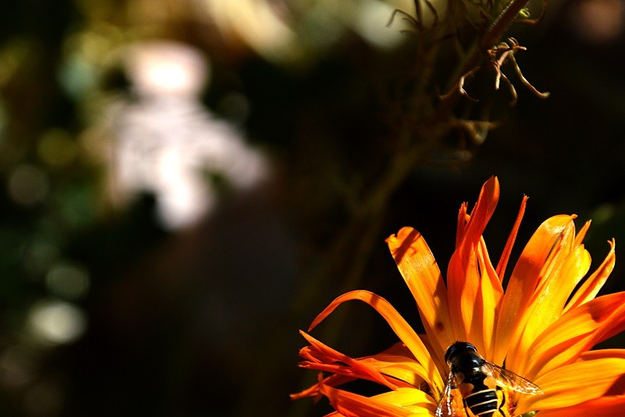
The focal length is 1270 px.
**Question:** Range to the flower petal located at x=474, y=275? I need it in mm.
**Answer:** 172

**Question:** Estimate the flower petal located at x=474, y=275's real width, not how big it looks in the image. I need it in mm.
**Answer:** 7

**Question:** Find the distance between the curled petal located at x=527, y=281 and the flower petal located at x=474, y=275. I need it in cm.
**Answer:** 0.7

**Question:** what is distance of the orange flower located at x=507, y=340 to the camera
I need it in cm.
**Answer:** 17.9

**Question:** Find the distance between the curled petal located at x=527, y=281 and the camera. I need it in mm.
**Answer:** 171

